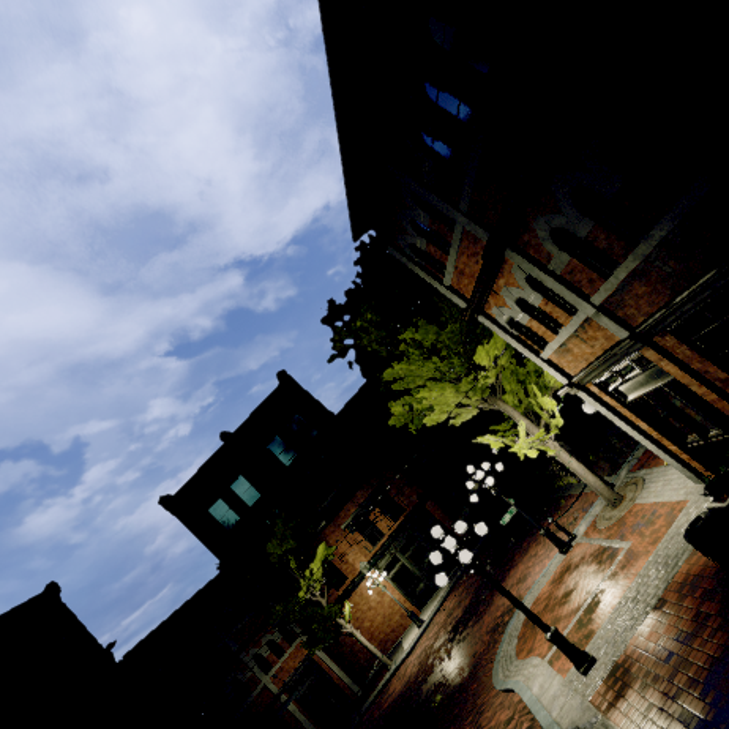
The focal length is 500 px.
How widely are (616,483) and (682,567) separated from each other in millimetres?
6554

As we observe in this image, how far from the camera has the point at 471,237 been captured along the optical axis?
32.2 ft

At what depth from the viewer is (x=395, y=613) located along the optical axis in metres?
27.7

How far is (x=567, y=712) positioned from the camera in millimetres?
8677

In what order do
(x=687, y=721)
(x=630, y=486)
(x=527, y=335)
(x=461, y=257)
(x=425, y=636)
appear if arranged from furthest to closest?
1. (x=425, y=636)
2. (x=630, y=486)
3. (x=527, y=335)
4. (x=461, y=257)
5. (x=687, y=721)

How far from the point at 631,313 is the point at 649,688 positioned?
18.7 feet

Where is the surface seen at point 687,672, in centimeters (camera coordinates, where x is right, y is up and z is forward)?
(454, -433, 693)

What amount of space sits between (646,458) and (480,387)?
218 inches

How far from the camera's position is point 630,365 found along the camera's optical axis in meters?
9.62

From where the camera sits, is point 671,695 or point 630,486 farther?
point 630,486

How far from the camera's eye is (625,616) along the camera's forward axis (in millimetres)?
9306

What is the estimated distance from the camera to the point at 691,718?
628cm

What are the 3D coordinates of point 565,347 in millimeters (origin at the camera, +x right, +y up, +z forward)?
(4212, 346, 10474)

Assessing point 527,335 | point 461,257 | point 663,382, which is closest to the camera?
point 663,382

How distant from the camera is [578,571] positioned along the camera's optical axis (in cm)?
1279

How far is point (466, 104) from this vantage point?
7.48 metres

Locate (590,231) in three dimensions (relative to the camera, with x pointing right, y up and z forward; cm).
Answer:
(332, 195, 738)

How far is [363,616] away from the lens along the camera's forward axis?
27.8m

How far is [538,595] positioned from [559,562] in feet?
3.67

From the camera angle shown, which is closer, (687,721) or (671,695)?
(687,721)

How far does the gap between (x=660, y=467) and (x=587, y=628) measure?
5028 mm

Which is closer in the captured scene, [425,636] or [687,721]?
[687,721]

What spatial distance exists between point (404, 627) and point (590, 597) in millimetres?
19027
